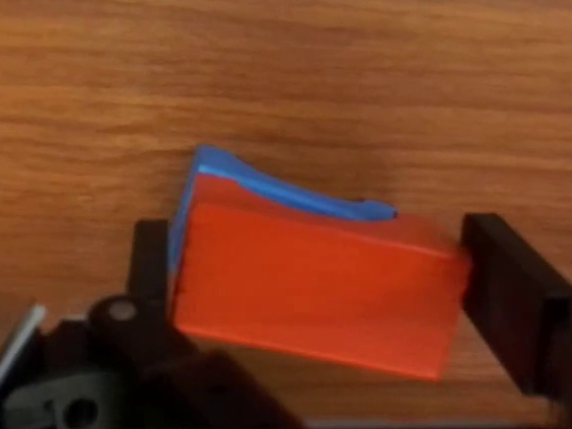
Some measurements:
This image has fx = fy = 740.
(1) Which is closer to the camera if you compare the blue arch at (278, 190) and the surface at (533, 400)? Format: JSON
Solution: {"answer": "blue arch at (278, 190)"}
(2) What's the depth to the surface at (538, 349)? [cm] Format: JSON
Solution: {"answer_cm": 14.0}
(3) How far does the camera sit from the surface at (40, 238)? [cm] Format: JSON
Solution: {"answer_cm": 21.1}
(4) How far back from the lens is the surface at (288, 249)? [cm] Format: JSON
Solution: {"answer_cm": 16.0}
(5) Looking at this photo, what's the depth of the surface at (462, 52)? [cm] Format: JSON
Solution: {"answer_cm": 20.9}
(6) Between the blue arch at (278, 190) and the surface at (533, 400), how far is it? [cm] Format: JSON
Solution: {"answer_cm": 10.9}
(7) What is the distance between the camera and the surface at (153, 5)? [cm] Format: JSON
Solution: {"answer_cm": 19.9}
